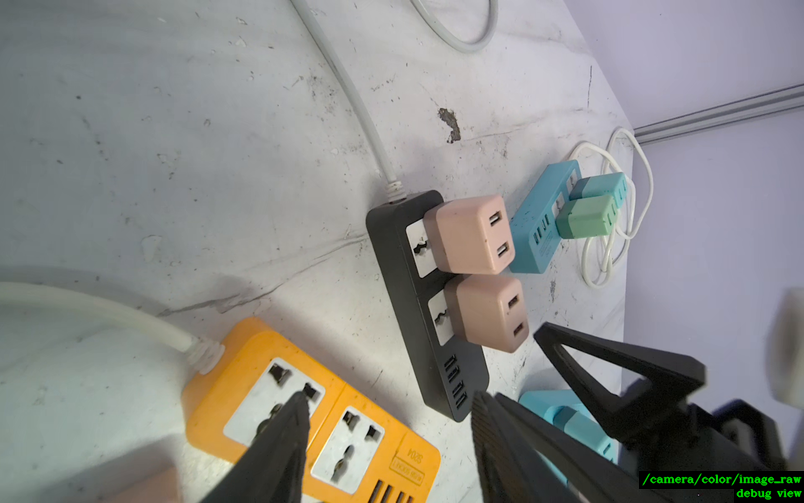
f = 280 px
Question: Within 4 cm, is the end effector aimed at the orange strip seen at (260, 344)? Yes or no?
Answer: No.

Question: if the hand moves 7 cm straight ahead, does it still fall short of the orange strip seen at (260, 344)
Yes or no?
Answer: No.

